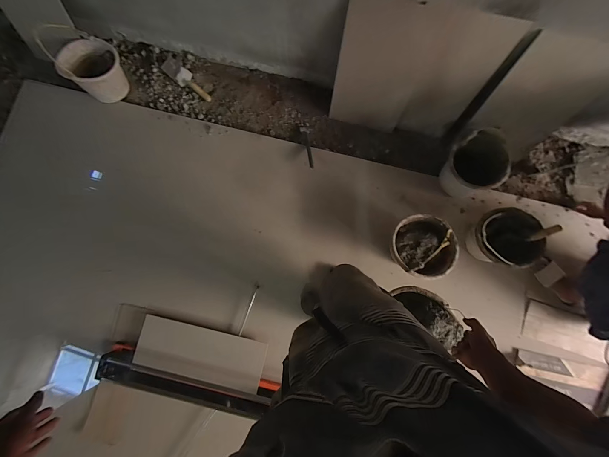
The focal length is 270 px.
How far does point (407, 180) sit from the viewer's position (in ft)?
4.29

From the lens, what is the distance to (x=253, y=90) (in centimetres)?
141.6

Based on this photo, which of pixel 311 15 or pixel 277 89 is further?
pixel 277 89

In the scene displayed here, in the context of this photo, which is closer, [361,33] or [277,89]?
[361,33]

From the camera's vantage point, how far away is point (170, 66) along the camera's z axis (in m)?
1.40

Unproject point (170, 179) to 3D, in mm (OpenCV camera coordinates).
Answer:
(-642, -235, 1300)

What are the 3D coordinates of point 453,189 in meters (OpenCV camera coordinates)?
(0.720, -0.188, 1.304)

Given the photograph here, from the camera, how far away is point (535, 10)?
82.9 centimetres

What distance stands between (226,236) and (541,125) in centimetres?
164.4

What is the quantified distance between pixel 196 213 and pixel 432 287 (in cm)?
117.4

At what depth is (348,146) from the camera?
55.03 inches

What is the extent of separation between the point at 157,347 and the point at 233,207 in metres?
0.75

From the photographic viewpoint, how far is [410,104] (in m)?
1.28

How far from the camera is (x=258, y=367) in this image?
122.6cm

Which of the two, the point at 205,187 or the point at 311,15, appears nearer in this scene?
the point at 311,15

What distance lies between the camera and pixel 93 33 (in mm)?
1336

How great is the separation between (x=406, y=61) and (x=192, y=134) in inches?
40.88

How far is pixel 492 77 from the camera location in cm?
104.9

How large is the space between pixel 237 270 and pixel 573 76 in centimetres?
172.8

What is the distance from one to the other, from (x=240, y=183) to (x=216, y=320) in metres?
0.67

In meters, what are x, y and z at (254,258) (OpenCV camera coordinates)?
(-0.249, 0.150, 1.348)
